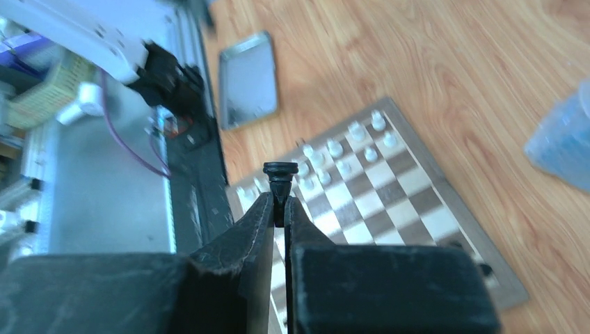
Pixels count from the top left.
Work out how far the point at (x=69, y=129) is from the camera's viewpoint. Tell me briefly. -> Looks like 77.2 centimetres.
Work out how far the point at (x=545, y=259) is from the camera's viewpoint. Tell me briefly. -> Looks like 31.9 centimetres.
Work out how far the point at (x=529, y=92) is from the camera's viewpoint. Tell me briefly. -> Looks like 37.6 centimetres.
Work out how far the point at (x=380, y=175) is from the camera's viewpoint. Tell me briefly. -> Looks like 39.2 centimetres.
